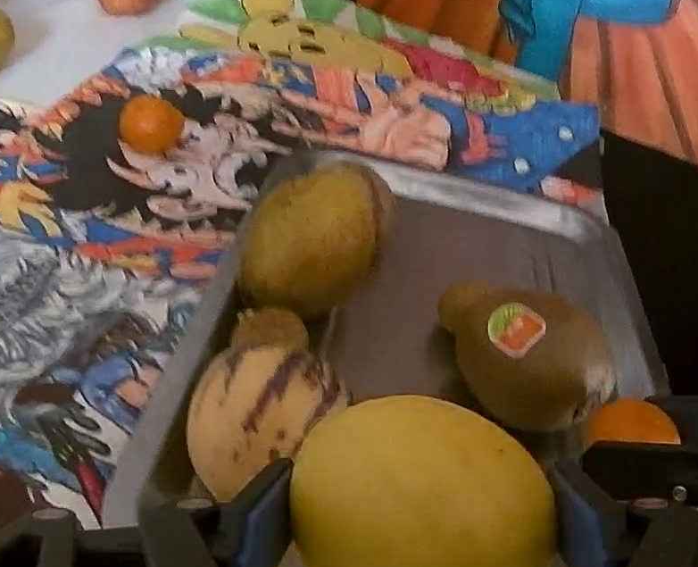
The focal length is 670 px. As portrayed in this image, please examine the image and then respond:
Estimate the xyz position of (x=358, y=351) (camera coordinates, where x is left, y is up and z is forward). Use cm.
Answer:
(-0.4, -2.8, 27.6)

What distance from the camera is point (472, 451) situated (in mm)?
125

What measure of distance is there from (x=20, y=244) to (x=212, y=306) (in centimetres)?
10.1

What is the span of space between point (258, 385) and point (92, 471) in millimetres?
64

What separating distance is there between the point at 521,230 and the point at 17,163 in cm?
29.5

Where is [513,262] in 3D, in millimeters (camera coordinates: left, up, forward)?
(-90, 12, 355)

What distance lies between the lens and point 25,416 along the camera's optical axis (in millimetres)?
203

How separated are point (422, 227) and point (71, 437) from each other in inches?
8.94

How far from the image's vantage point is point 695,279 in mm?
1011

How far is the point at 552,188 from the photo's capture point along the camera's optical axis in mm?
427

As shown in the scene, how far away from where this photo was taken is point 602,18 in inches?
31.70

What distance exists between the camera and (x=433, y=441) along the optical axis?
0.416 ft

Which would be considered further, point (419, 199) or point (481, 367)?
point (419, 199)

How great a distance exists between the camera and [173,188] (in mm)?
347

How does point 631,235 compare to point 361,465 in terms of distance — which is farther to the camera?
point 631,235

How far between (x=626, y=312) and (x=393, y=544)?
242 millimetres

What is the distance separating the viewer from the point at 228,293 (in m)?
0.267

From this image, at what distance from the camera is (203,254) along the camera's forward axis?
30.6cm

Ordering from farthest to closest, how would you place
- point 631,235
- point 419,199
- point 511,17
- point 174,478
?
point 631,235
point 511,17
point 419,199
point 174,478

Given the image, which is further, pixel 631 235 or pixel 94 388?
pixel 631 235

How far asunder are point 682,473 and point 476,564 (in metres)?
0.085

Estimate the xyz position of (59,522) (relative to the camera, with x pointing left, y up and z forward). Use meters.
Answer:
(0.045, -0.035, 0.089)

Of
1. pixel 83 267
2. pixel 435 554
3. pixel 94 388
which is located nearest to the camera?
pixel 435 554
